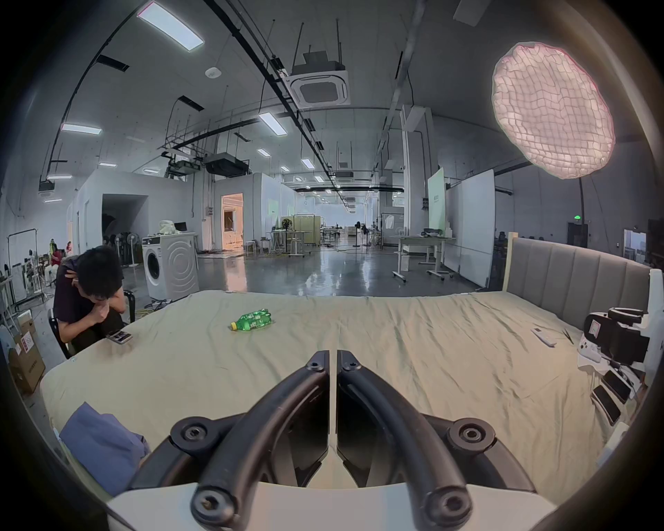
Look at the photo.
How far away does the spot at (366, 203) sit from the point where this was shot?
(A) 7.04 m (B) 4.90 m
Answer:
A
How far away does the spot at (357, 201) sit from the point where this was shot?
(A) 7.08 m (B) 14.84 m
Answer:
A
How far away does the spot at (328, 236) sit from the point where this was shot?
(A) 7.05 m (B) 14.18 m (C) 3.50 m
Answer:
A
